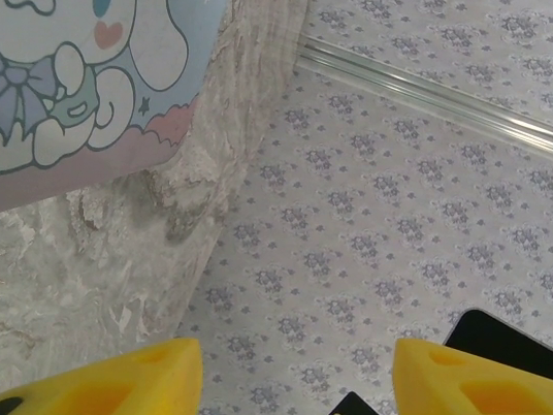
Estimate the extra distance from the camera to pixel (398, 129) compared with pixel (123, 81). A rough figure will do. The gap is 64cm.
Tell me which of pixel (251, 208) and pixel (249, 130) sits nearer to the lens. The closer one is pixel (249, 130).
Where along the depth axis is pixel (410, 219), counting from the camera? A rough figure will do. It's 70cm away.
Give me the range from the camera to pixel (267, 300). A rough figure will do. 68cm, roughly.
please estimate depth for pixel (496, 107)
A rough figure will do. 71cm.
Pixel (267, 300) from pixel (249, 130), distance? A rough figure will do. About 29cm.
